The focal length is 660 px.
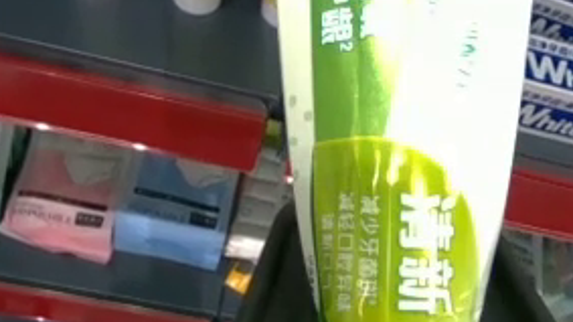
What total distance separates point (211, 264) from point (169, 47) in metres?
0.420

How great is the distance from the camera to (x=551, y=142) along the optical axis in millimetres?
392

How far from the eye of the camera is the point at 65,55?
36.3cm

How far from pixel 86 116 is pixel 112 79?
2.7cm

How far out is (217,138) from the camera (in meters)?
0.377

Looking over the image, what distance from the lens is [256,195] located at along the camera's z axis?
786 mm

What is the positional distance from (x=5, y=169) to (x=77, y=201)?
0.081 m

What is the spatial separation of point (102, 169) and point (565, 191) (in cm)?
53.0

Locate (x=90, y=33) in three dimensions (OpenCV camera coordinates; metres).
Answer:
(-0.105, -0.066, 0.371)

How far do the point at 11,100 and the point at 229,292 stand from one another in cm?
44.1

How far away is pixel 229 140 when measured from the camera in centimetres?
37.8

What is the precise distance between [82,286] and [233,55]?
17.78 inches

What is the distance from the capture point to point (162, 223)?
74.0 centimetres

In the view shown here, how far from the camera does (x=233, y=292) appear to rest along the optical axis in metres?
0.765

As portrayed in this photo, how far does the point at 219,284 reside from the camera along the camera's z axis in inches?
29.96

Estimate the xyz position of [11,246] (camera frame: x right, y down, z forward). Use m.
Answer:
(-0.304, 0.096, 0.737)

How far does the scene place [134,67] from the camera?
365mm

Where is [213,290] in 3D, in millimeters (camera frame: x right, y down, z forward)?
(-86, 151, 757)
